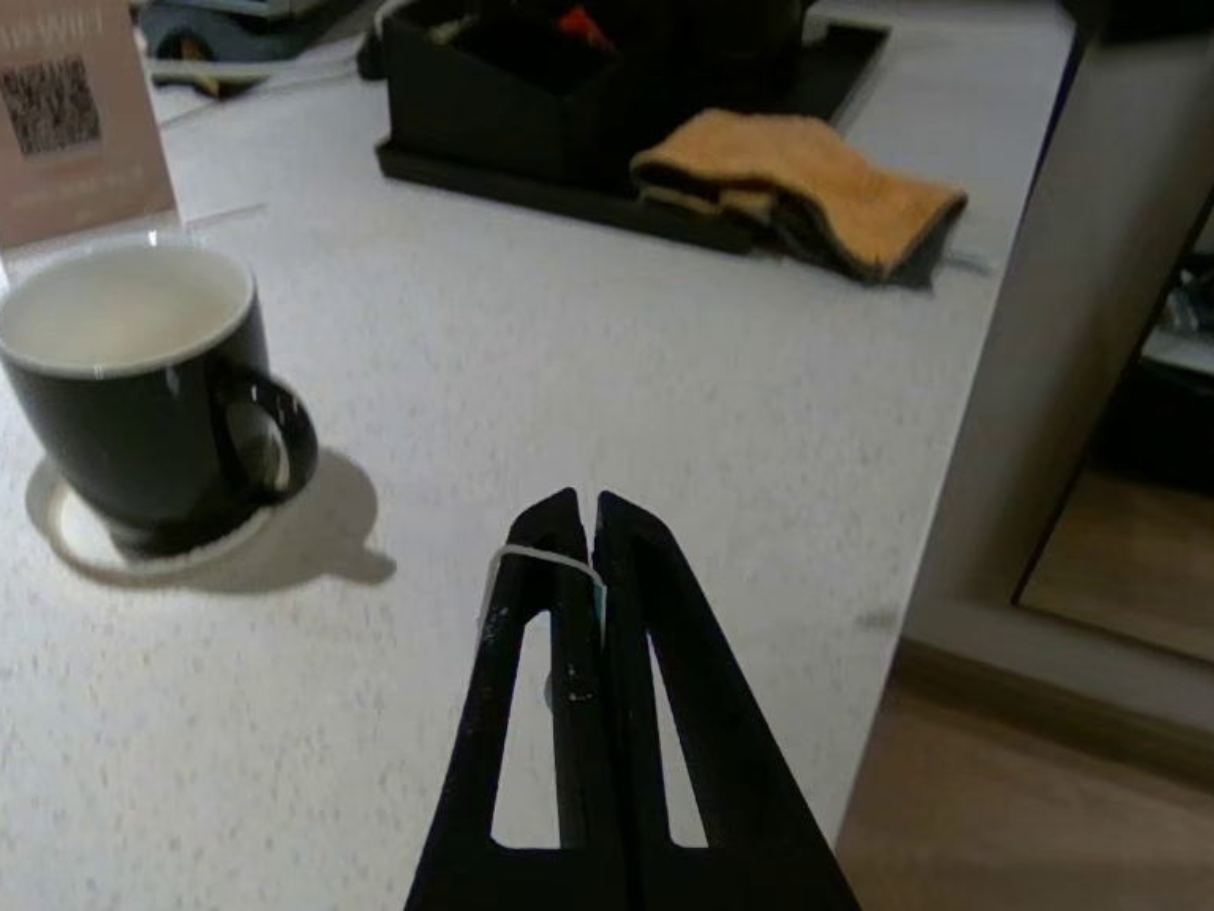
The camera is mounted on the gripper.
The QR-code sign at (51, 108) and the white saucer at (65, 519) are 24.5 cm apart.
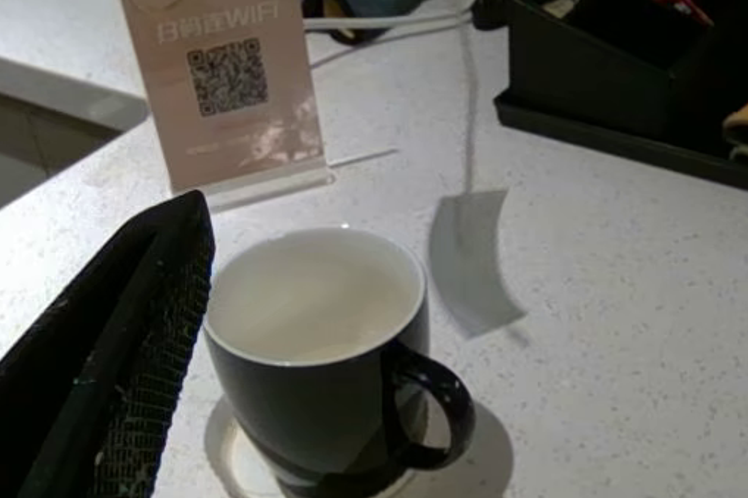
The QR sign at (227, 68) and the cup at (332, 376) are 27.9 cm apart.
